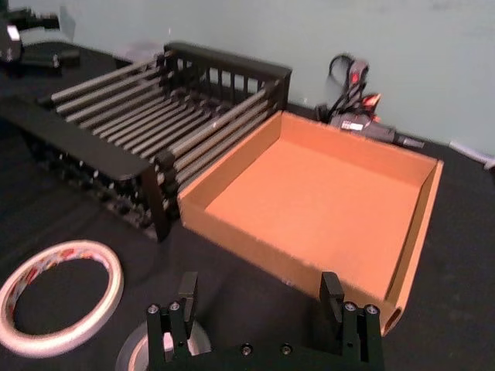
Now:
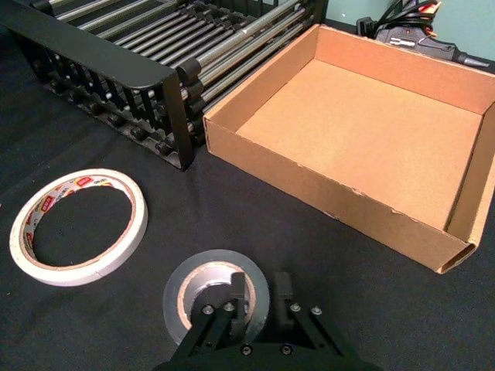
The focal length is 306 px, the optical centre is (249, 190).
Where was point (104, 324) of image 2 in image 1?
out of view
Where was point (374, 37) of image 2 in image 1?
[329, 121]
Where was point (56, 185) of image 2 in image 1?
[42, 256]
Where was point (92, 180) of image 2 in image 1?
[75, 252]
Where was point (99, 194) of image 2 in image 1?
[80, 265]
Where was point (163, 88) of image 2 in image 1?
[141, 176]
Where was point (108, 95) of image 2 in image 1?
[95, 173]
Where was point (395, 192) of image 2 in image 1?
[345, 260]
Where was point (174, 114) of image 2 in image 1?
[151, 194]
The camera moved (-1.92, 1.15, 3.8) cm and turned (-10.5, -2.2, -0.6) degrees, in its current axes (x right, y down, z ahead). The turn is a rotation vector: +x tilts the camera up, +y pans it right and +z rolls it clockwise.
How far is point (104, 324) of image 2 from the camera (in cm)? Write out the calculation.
Same point in image 1: out of view, so can't triangulate
Depth ≈ 18.2 cm
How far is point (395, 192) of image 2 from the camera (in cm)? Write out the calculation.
Same point in image 1: (345, 260)
Lens distortion: small
Corrected for the turn = (345, 260) rotated by (10.5, 2.2, 0.6) degrees = (355, 204)
Parallax in x = 355 − 395 = -40 px
Pixels from centre = 355 − 249 = 106 px
Depth = (focal length × move right − pixels from centre × move ahead) ÷ parallax = (306 × (-1.92) − 106 × 3.8) ÷ (-40) = (-587.52 − 402.8) ÷ (-40) = -990.32 ÷ (-40) = 24.8 cm
